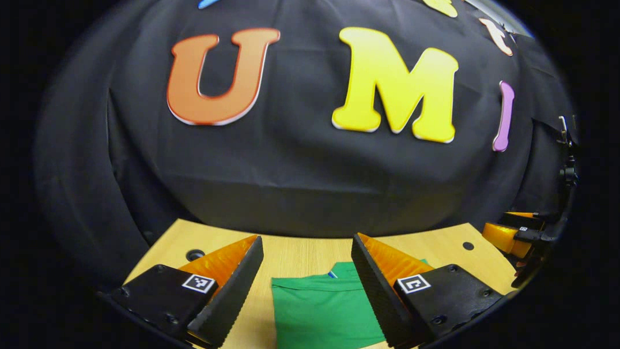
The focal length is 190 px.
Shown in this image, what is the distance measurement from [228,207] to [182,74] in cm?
42.3

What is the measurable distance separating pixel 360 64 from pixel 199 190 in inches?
20.74

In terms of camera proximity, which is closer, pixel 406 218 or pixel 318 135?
pixel 318 135

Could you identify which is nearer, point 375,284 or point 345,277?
point 375,284

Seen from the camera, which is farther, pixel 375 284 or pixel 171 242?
pixel 171 242

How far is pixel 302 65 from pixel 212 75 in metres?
0.217

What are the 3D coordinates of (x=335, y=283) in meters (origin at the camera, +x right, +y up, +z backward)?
(0.053, -0.271, -0.335)

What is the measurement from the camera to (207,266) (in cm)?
8.6

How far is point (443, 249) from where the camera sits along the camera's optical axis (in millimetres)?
423

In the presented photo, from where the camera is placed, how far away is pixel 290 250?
0.438 metres

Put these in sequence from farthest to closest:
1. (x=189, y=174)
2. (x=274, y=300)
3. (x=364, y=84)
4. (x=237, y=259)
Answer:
(x=189, y=174)
(x=364, y=84)
(x=274, y=300)
(x=237, y=259)

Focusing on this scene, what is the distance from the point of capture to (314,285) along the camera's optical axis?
1.077 ft

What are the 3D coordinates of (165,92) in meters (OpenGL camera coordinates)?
(-0.385, 0.240, -0.326)

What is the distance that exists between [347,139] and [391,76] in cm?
20.1

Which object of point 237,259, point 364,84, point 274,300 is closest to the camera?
point 237,259

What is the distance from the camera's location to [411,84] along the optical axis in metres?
0.336

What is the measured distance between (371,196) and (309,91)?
31.9 cm

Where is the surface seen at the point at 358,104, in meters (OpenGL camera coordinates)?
(0.104, 0.170, -0.358)

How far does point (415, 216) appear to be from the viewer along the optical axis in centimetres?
48.9

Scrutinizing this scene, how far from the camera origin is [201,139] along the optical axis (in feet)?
1.246

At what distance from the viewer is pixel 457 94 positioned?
0.339m

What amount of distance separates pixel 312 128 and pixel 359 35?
11.14 inches

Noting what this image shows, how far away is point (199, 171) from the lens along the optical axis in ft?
1.334
